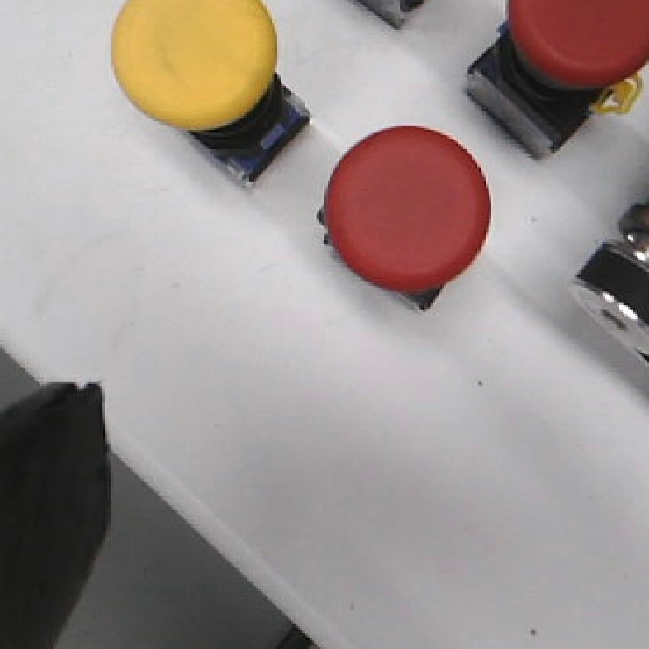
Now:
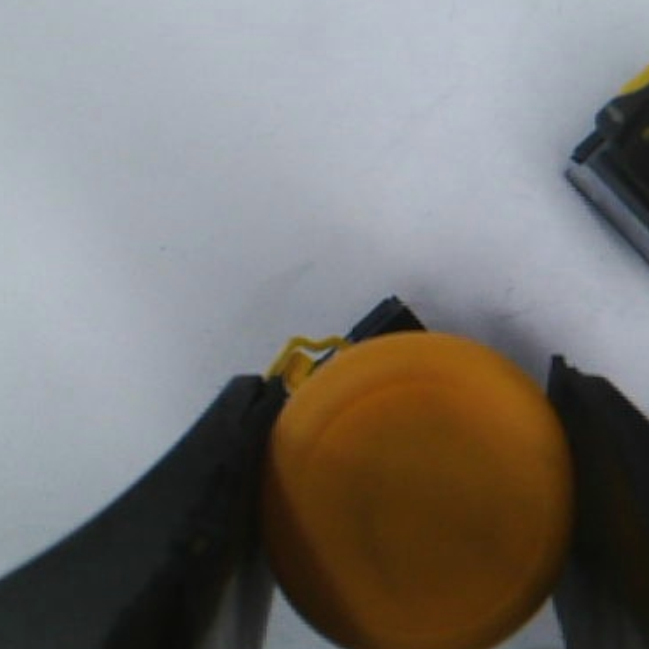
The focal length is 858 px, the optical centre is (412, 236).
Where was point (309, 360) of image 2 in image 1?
hidden
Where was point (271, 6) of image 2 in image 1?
out of view
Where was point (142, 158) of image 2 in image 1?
[50, 2]
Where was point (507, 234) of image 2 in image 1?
[292, 13]
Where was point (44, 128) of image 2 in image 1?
out of view
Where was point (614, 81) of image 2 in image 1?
out of view
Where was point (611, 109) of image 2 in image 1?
out of view
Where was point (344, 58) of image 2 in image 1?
out of view
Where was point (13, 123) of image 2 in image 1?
out of view
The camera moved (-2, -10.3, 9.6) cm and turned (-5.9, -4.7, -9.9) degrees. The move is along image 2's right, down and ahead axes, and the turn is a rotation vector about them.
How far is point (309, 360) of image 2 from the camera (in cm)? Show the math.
Match in image 1: hidden, so can't triangulate
Depth ≈ 17.3 cm
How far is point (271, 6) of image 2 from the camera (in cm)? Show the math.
Match in image 1: out of view, so can't triangulate
Depth ≈ 17.6 cm
